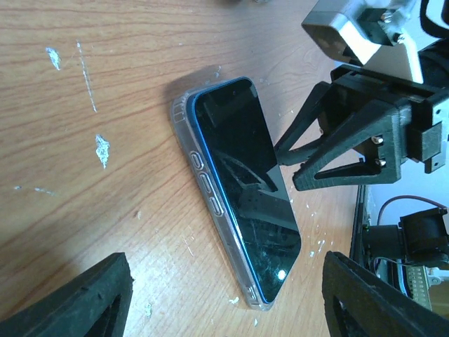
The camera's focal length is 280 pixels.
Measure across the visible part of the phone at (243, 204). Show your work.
Real span ≈ 14.7 cm
Edge pixels: (208, 86), (273, 301)
Apparent span = √((273 − 208)² + (301 − 86)²) = 225 px
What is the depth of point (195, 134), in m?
0.147
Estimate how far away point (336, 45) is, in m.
0.180
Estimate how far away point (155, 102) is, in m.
0.143
